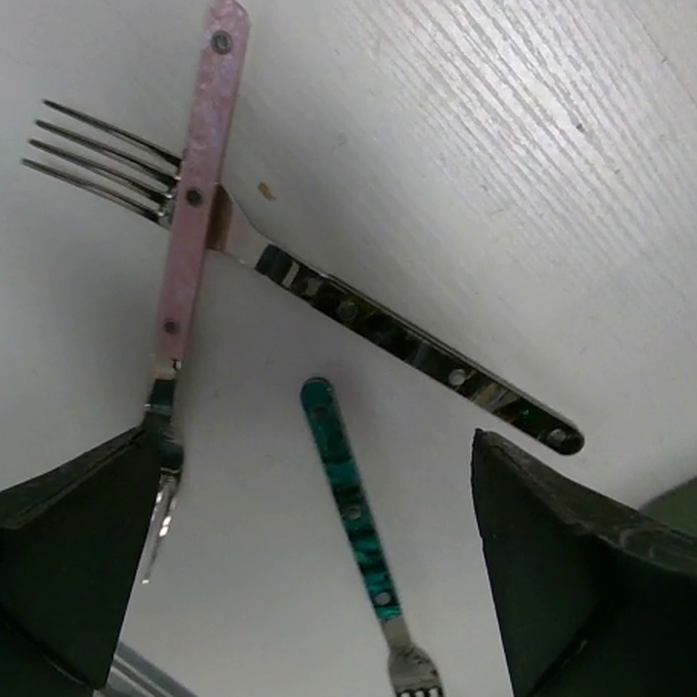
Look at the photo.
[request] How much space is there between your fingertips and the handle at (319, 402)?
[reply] I'd put it at 78 millimetres.
